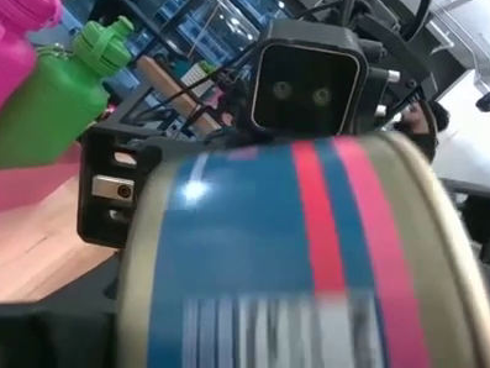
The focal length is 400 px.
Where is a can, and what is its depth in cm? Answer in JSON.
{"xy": [300, 263], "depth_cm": 5.4}
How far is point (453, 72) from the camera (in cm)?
464.1
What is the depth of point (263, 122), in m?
0.19
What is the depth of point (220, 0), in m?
4.32
